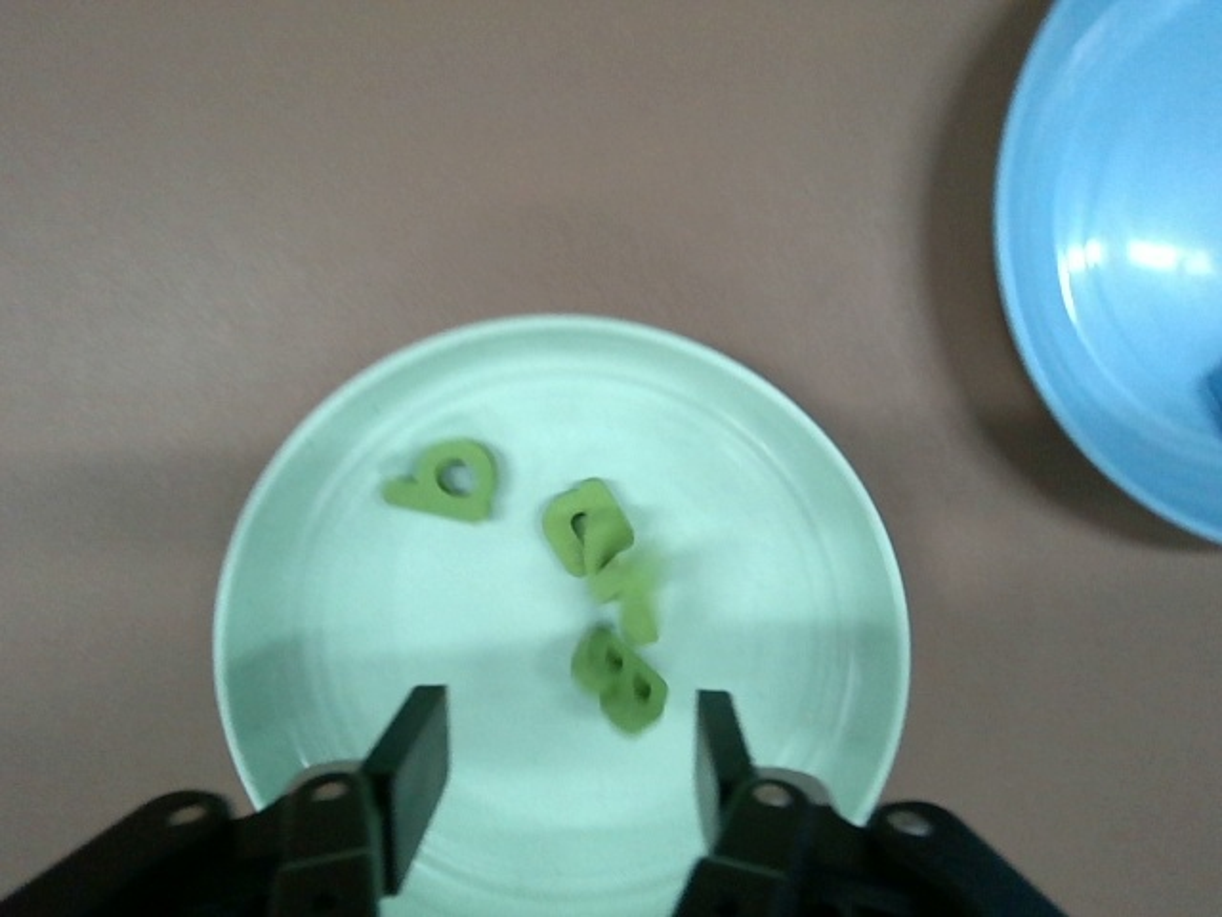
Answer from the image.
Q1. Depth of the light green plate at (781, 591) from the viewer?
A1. 222 mm

